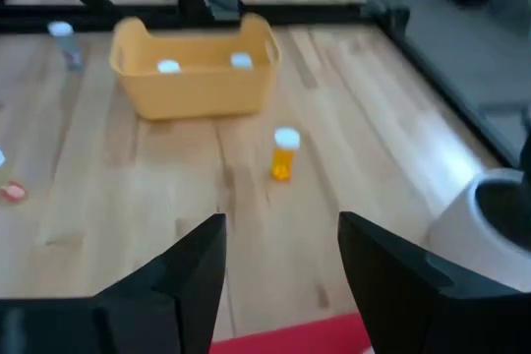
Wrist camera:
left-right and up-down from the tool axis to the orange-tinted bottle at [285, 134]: 16 millimetres to the right; 21 millimetres down.
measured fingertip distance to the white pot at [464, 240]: 240 millimetres.
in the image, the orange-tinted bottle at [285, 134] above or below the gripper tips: Above.
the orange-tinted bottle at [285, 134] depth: 329 millimetres.
